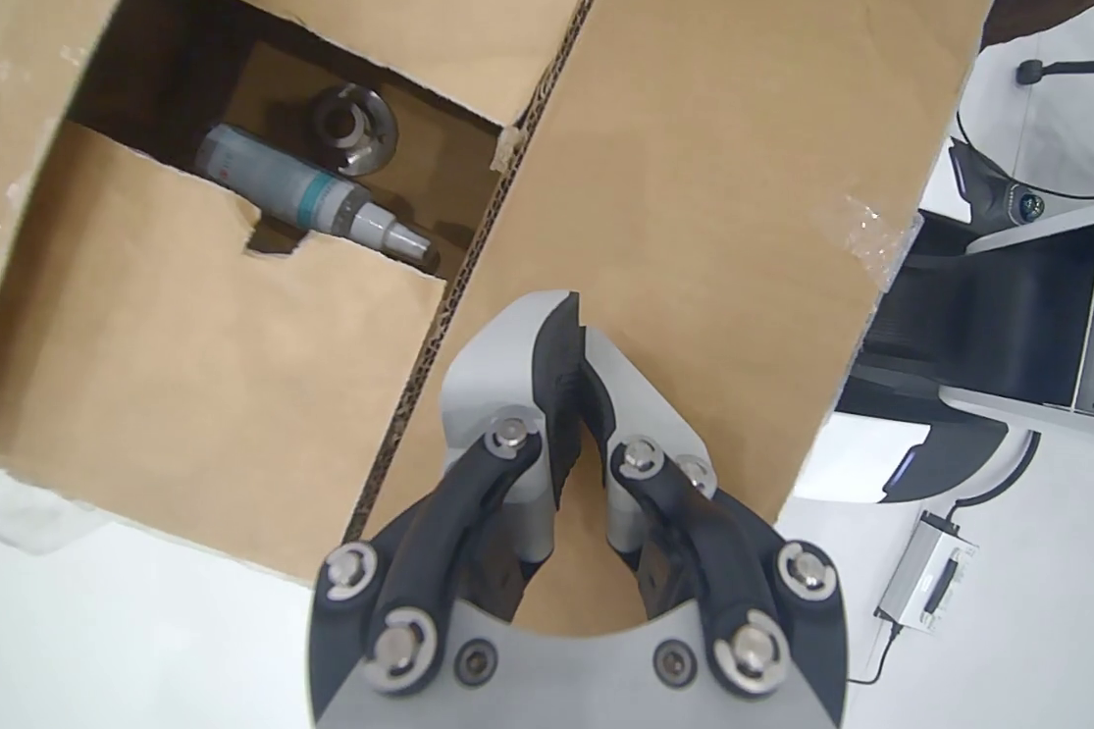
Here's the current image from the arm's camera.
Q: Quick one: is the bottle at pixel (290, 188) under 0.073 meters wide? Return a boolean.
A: True
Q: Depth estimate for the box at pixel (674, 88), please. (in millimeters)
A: 150 millimeters.
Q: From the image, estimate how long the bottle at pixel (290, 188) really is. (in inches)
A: 5.5 inches.
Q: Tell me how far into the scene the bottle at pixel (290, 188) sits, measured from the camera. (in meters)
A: 0.256 meters.
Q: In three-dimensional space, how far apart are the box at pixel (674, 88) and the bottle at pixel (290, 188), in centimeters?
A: 21.9 centimeters.
